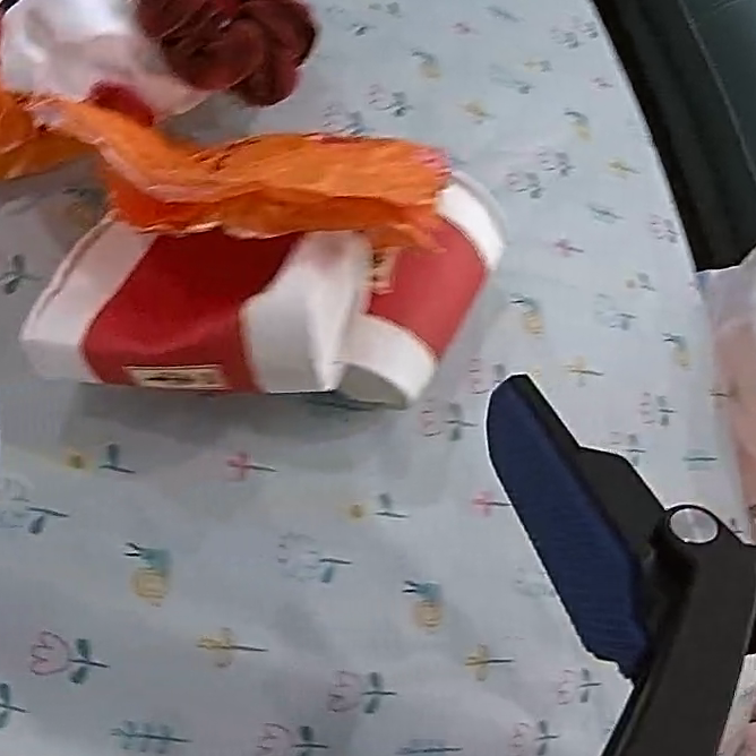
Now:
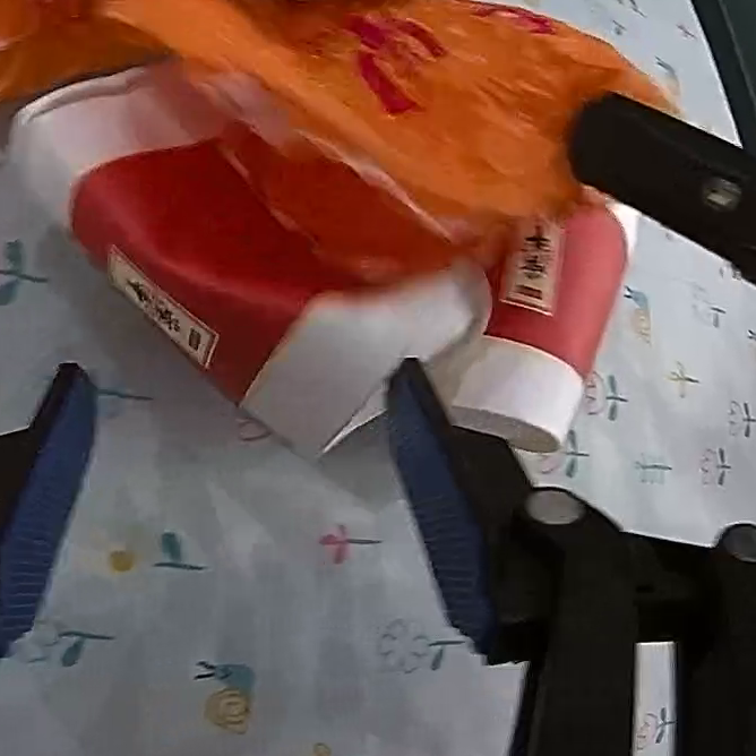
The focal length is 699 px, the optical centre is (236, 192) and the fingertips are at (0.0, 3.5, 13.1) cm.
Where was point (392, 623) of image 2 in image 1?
[286, 535]
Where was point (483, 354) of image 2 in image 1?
[348, 335]
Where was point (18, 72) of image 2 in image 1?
[28, 159]
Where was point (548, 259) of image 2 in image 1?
[386, 257]
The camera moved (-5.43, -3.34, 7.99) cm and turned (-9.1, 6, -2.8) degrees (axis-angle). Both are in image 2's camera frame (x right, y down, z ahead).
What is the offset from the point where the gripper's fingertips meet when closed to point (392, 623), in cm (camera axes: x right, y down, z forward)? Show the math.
Match in image 1: (286, 535)
Lens distortion: too large to triangulate
Depth by eye ~ 16.1 cm
Right of the camera ~ 4.2 cm
Down from the camera ~ 11.7 cm
From the fingertips = (right, down, depth) - fingertips = (4.2, 11.7, 16.1) - (0.0, 3.5, 13.1) = (4.2, 8.2, 3.0) cm
Would the fingertips close on that exact spot? no
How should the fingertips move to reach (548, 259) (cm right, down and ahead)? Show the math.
Match in image 1: (386, 257)
Lens distortion: too large to triangulate
Depth by eye ~ 16.9 cm
Right of the camera ~ 8.1 cm
Down from the camera ~ 1.8 cm
From the fingertips = (right, down, depth) - fingertips = (8.1, 1.8, 16.9) - (0.0, 3.5, 13.1) = (8.1, -1.7, 3.8) cm
Would the fingertips close on that exact spot? no
